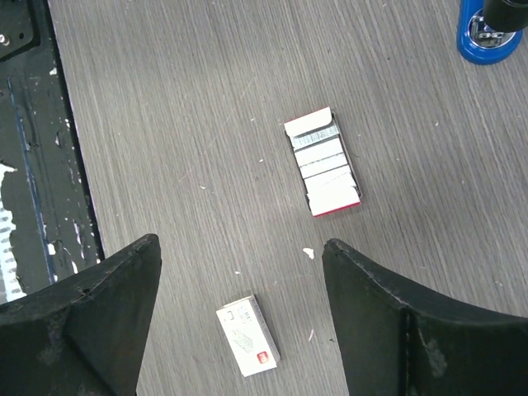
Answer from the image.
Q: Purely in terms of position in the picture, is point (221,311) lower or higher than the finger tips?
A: lower
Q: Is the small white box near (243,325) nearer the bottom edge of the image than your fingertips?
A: yes
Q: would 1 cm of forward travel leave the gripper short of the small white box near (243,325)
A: yes
